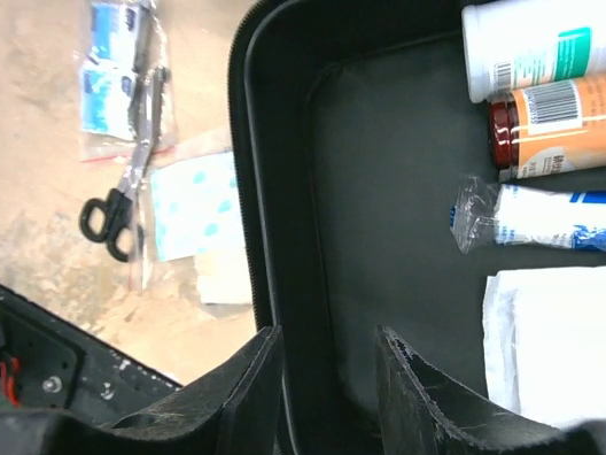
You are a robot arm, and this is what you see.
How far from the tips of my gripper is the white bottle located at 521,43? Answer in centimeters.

16.9

